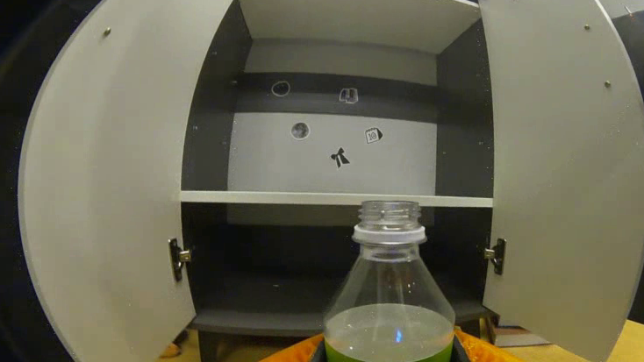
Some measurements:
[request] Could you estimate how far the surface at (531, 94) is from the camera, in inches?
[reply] 11.2 in.
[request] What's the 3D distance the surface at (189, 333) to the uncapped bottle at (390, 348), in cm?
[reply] 58.7 cm.
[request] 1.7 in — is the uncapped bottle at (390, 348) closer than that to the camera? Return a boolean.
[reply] False
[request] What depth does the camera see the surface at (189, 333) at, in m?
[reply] 0.484 m.
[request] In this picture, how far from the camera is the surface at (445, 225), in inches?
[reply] 20.9 in.
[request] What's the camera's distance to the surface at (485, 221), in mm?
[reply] 384 mm.
